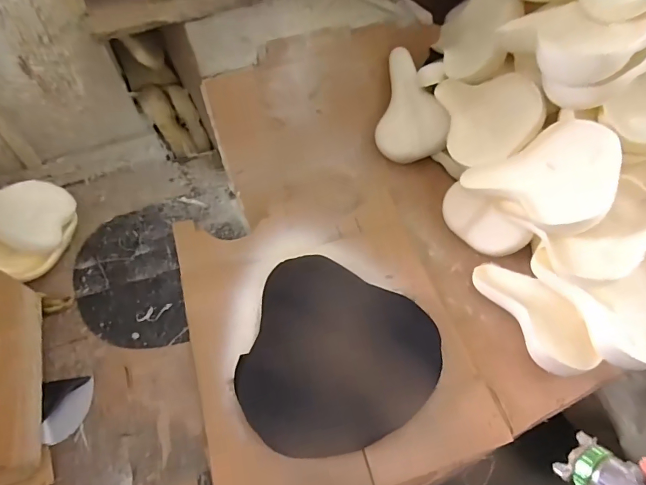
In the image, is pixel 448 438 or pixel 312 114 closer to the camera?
pixel 448 438

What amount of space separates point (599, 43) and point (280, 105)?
611 millimetres

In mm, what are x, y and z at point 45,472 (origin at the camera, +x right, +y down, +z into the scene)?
(-432, 360, 630)

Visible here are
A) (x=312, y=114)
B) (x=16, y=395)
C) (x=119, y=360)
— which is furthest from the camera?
(x=312, y=114)

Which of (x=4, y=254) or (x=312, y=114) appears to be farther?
(x=312, y=114)

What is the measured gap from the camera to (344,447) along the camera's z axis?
25.81 inches

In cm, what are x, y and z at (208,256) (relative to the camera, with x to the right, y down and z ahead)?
(-24.1, 3.2, 87.3)

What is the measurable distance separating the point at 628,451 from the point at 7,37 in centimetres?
159.5

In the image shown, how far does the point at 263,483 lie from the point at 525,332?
1.730ft

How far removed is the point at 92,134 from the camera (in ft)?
3.233

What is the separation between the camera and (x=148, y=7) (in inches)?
30.83

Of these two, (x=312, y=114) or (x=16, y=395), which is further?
(x=312, y=114)

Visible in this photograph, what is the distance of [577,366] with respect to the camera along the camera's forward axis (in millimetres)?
664

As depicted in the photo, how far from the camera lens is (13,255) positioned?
0.798 meters

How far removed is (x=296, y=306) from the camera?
76.4 cm

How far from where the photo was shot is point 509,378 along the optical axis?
0.697m

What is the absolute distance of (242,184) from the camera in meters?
0.958

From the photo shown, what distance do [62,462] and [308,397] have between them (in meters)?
0.403

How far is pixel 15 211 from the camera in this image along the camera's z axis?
2.695 feet

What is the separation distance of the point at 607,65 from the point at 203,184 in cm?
82.4

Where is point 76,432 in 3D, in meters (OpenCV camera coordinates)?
(-0.407, 0.317, 0.671)

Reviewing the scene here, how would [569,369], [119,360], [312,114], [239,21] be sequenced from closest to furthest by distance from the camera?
[569,369], [119,360], [239,21], [312,114]

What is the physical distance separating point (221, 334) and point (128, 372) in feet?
0.556
